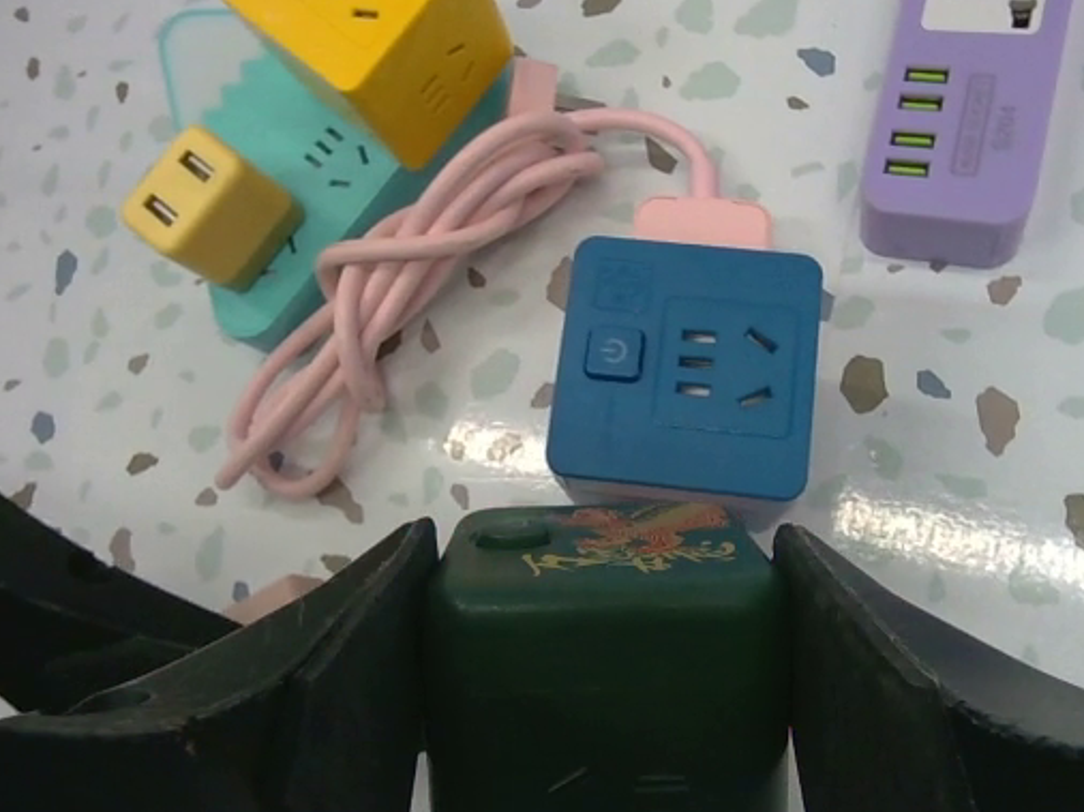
Question: Jaw opening for the small yellow plug at (206, 206), in inches? Answer in JSON.
Answer: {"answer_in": 1.8}

Question: What is the depth value of the purple power strip, in inches? Answer in JSON.
Answer: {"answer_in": 9.7}

Question: Which sits in front relative to the camera, the blue cube socket at (682, 399) or the small yellow plug at (206, 206)? Answer in JSON.
Answer: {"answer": "blue cube socket"}

